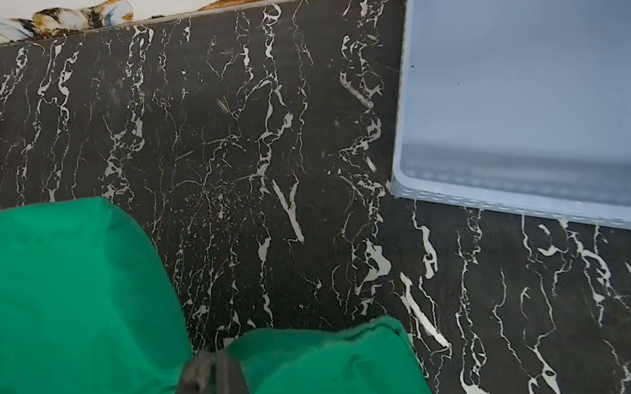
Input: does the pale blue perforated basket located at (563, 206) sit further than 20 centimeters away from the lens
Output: yep
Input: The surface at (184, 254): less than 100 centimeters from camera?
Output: yep
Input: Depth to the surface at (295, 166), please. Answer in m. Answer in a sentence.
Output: From where the picture was taken, the surface at (295, 166) is about 0.485 meters away.
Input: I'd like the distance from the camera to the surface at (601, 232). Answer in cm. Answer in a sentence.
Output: The z-distance from the camera to the surface at (601, 232) is 46.1 centimeters.
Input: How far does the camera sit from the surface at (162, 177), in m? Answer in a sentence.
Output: The z-distance from the camera to the surface at (162, 177) is 0.484 meters.
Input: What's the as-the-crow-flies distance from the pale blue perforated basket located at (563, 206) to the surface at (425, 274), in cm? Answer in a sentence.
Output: The distance of the pale blue perforated basket located at (563, 206) from the surface at (425, 274) is about 13.3 centimeters.
